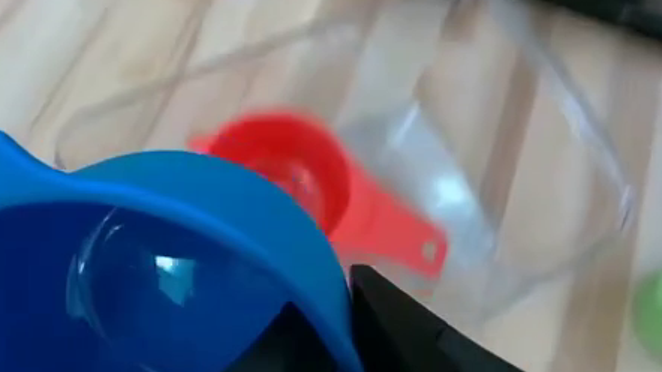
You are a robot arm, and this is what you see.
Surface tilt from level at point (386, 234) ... 17 degrees
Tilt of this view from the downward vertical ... 21 degrees
